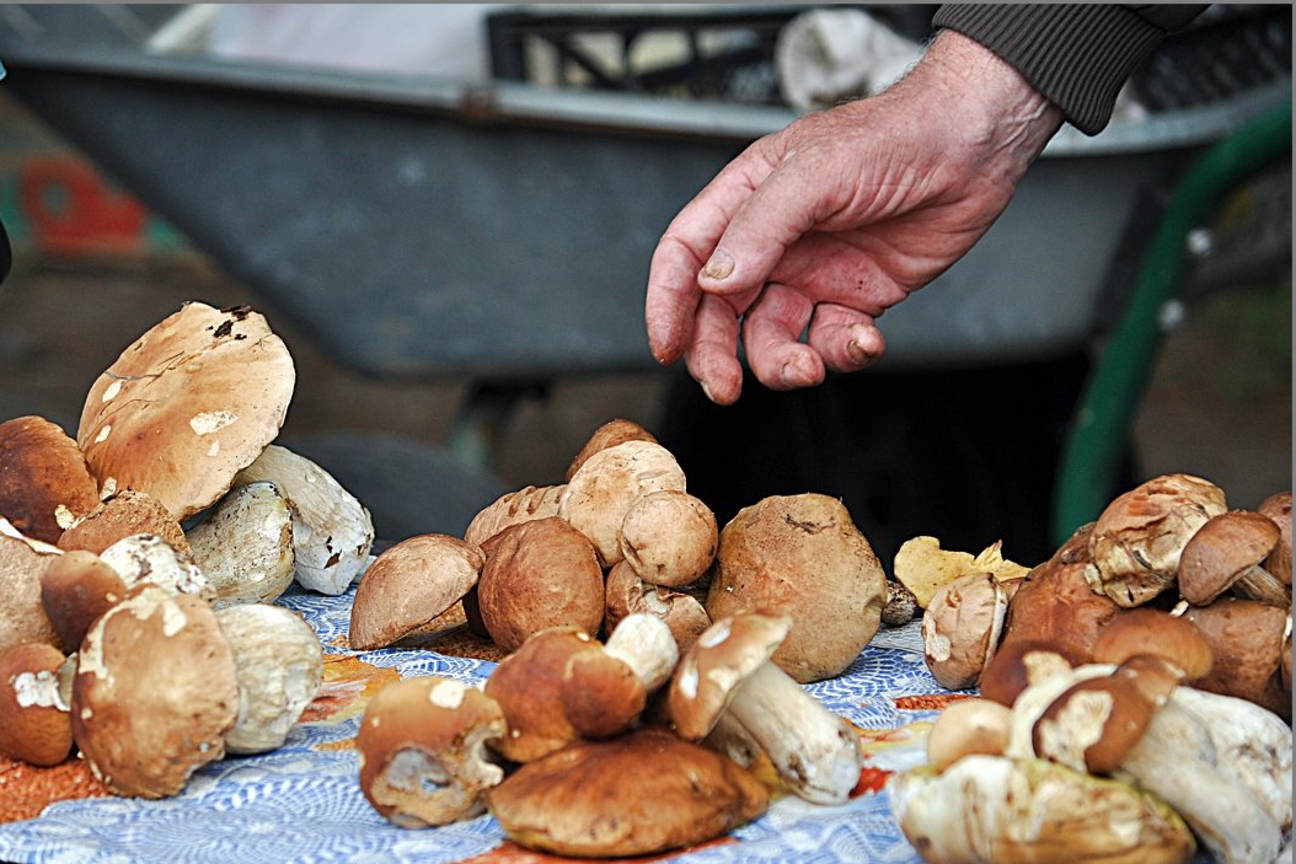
[request] What's the biggest dimension of the brown mushroom cap at 626,798? (in centimetres) Just the number.
[reply] 10.6
[request] How wide is the porcini mushroom at 187,407, so I know how far to open the claw? (in centimetres) Just the number.
[reply] 11.1
[request] What's the as-the-crow-flies distance from the brown mushroom cap at 626,798 to the porcini mushroom at 187,407? (in centimetres) Just the number.
[reply] 34.6
[request] Need depth of the mushroom at 1035,825 from the camera. (in centimetres) Just the number.
[reply] 79.3
